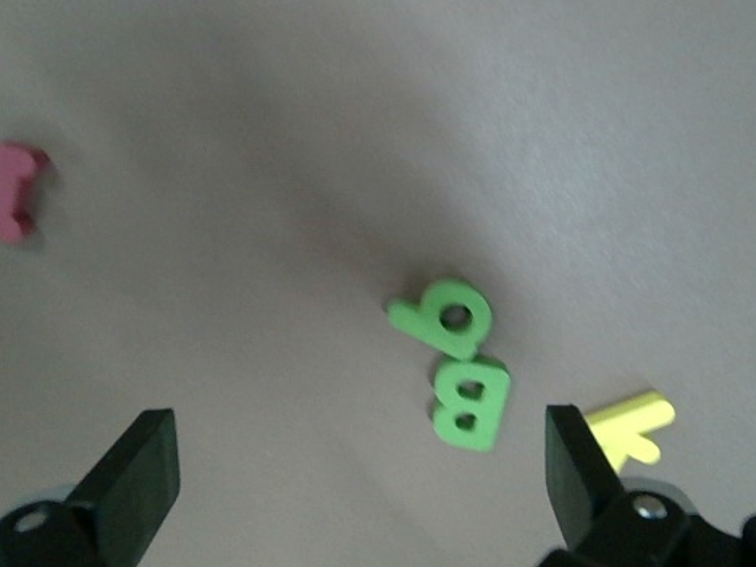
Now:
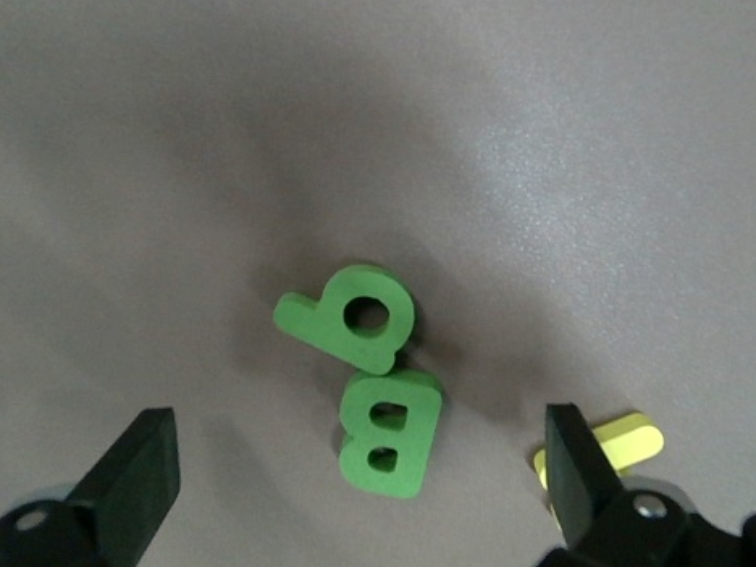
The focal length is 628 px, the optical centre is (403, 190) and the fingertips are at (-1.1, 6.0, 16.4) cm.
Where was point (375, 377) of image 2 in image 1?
[461, 362]
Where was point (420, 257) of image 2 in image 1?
[494, 274]
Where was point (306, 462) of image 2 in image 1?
[406, 424]
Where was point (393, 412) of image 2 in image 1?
[474, 388]
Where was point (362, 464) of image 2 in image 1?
[450, 425]
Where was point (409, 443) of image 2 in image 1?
[485, 411]
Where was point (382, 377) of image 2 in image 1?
[466, 362]
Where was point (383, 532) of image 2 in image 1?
[464, 476]
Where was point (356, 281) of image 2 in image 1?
[448, 292]
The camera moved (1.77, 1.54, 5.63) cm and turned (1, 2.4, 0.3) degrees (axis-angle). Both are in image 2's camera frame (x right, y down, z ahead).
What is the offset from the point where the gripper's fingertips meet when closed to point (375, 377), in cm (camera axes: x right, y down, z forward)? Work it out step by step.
In image 1: (461, 362)
Lens distortion: small
With the camera's turn undone = (461, 362) rotated by (-1, -2.4, -0.3) degrees = (436, 373)
Parallax in x = 436 - 375 = 61 px
Pixels from centre = 436 - 403 = 33 px
Depth = (focal length * move right - pixels from centre * move ahead) / parallax = (628 * 1.77 - 33 * 5.63) / 61 = (1111.56 - 185.79) / 61 = 925.77 / 61 = 15.2 cm
Right of the camera = (x - centre x) * depth / focal length = (375 - 403) * 15.2 / 628 = -0.7 cm
Down from the camera = (y - centre y) * depth / focal length = (377 - 190) * 15.2 / 628 = 4.5 cm
Offset = (right, down, depth) - fingertips = (-0.7, 4.5, 15.2) - (-1.1, 6.0, 16.4) = (0.4, -1.5, -1.2) cm
Between the fingers? maybe
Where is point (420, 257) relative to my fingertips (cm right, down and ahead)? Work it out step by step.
In image 1: (494, 274)
Lens distortion: small
With the camera's turn undone = (494, 274) rotated by (-1, -2.4, -0.3) degrees = (468, 284)
Parallax in x = 468 - 420 = 48 px
Pixels from centre = 468 - 403 = 65 px
Depth = (focal length * move right - pixels from centre * move ahead) / parallax = (628 * 1.77 - 65 * 5.63) / 48 = (1111.56 - 365.95) / 48 = 745.61 / 48 = 15.5 cm
Right of the camera = (x - centre x) * depth / focal length = (420 - 403) * 15.5 / 628 = 0.4 cm
Down from the camera = (y - centre y) * depth / focal length = (257 - 190) * 15.5 / 628 = 1.7 cm
Offset = (right, down, depth) - fingertips = (0.4, 1.7, 15.5) - (-1.1, 6.0, 16.4) = (1.5, -4.3, -0.9) cm
Between the fingers? no
